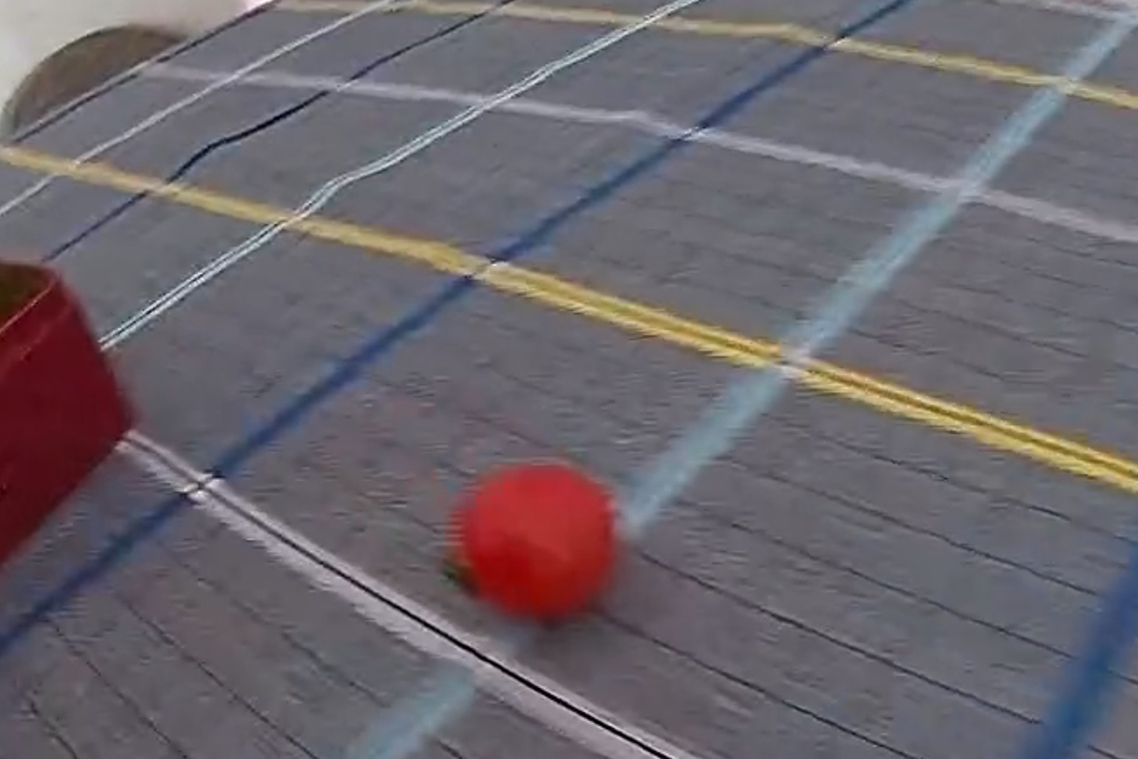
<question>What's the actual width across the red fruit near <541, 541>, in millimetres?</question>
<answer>31 mm</answer>
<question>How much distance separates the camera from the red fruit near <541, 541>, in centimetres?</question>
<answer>19.9 cm</answer>
